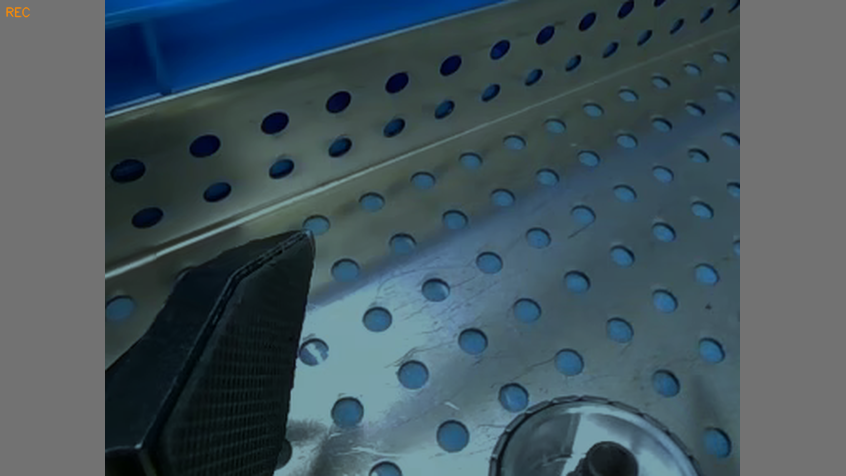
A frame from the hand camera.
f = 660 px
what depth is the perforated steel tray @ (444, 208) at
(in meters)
0.18 metres
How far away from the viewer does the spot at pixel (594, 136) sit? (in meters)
0.20 metres
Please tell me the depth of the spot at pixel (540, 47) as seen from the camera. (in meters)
0.18 metres
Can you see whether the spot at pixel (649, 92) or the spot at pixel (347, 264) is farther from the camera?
the spot at pixel (649, 92)
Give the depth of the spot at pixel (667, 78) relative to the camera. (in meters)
0.22 metres
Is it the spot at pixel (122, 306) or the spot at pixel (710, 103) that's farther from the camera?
the spot at pixel (710, 103)
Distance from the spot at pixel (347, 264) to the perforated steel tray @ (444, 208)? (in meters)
0.03 metres
